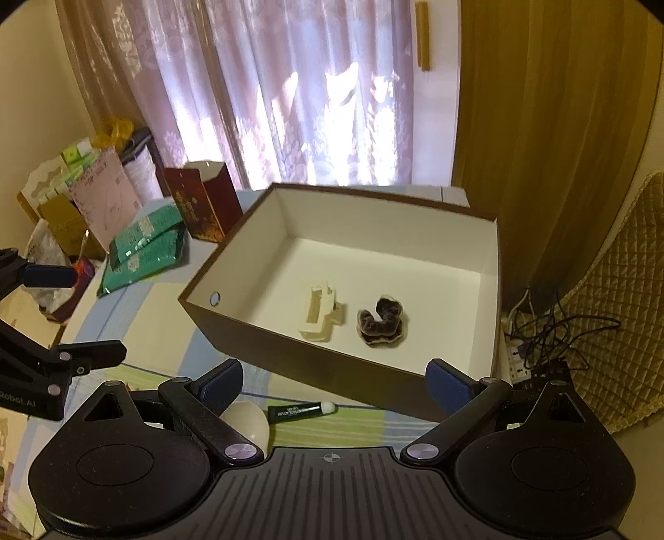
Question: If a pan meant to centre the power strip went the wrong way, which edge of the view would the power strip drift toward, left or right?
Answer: right

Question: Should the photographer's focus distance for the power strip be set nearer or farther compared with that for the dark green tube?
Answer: farther

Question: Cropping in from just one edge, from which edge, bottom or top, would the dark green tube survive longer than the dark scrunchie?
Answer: top

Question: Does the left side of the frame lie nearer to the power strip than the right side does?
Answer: no

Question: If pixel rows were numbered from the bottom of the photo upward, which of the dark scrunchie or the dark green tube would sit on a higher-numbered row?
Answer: the dark scrunchie

